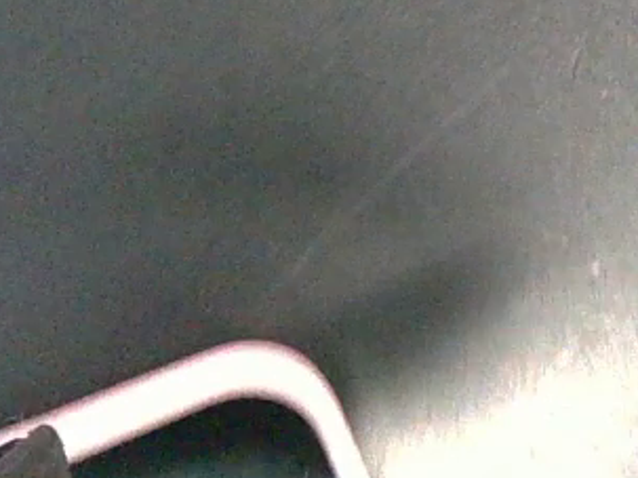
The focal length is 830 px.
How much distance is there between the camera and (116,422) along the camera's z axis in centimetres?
12.8

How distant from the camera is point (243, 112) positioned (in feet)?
0.41

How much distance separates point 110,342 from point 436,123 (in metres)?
0.06

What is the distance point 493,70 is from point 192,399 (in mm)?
68

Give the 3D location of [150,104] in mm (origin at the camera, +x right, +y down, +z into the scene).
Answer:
(-24, -20, 124)

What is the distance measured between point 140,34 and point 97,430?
5.8cm

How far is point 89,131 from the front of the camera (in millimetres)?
123

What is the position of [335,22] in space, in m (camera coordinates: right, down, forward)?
(0.003, -0.033, 0.125)

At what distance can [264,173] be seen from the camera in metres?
0.13

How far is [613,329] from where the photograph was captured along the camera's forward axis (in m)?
0.14

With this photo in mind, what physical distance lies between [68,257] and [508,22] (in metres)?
0.07

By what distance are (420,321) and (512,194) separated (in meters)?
0.03

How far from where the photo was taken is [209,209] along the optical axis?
127 millimetres

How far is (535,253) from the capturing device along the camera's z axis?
0.437 ft

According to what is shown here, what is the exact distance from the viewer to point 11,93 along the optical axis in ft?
0.40

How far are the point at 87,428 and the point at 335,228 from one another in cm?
4.6

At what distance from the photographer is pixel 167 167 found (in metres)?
0.12

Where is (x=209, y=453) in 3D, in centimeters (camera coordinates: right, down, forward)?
(-1.6, 3.2, 13.0)
